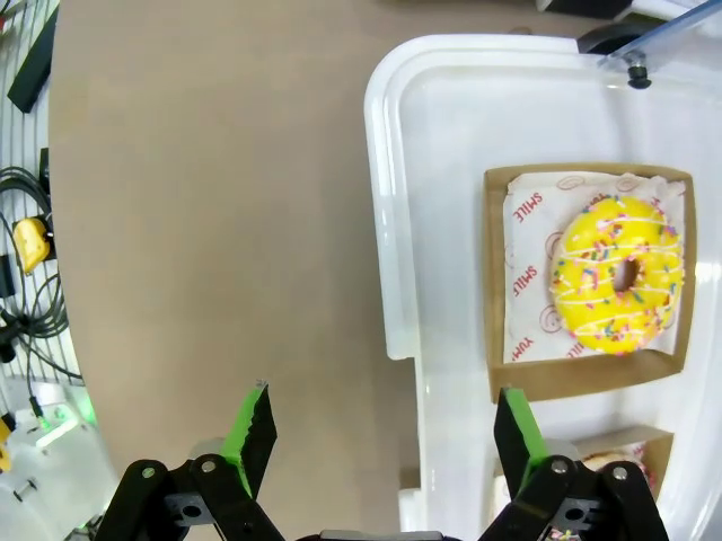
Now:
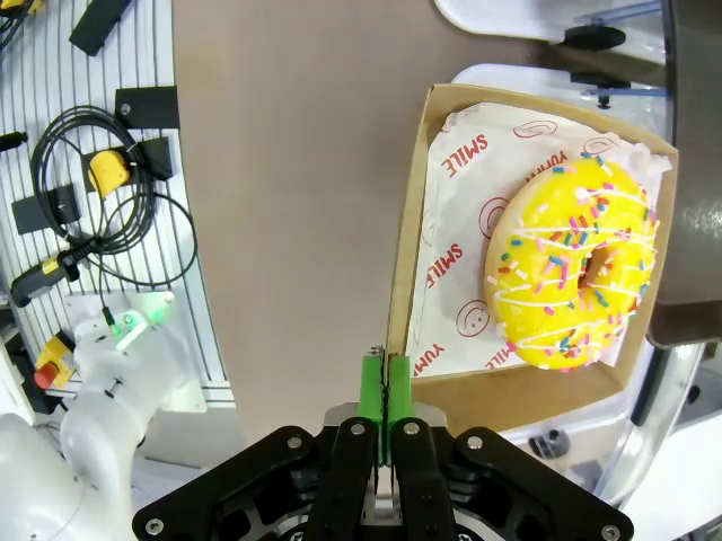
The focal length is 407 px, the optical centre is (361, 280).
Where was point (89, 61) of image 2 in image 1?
[25, 118]
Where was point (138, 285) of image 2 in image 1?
[70, 376]
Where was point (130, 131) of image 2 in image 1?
[48, 196]
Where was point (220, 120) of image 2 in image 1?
[85, 171]
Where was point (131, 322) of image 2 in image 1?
[62, 417]
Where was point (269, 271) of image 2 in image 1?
[151, 380]
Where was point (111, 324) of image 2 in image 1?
[38, 415]
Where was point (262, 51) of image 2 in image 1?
[130, 74]
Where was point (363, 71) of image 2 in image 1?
[254, 80]
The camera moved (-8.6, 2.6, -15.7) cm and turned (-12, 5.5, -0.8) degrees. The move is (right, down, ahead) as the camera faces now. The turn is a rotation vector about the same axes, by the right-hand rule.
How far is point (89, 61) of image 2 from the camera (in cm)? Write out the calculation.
Match in image 1: (25, 118)
Lens distortion: too large to triangulate
Depth by eye: about 44.3 cm
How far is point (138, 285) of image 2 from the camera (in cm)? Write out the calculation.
Match in image 1: (70, 376)
Lens distortion: too large to triangulate
Depth by eye: about 57.8 cm
